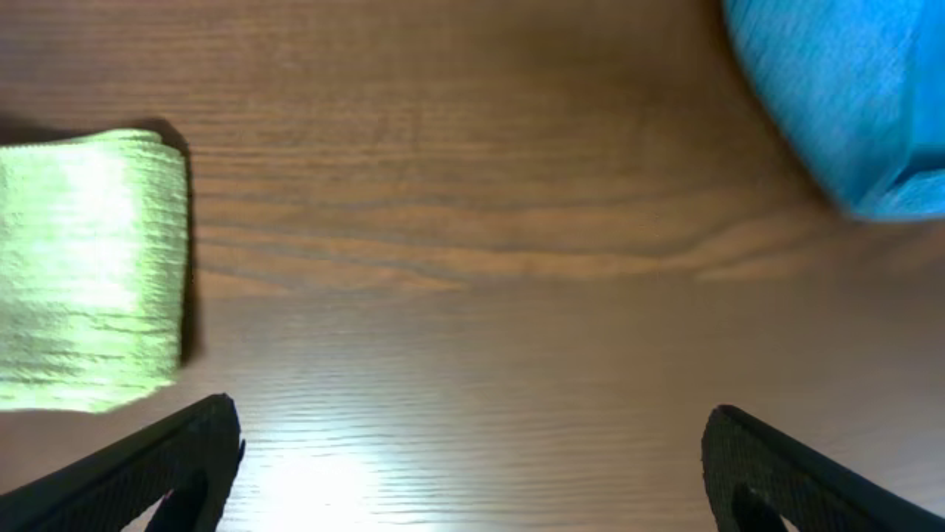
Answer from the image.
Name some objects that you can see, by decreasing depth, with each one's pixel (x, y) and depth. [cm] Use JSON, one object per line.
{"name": "blue cloth", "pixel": [857, 87], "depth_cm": 28.5}
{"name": "light green cloth", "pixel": [93, 229], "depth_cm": 26.4}

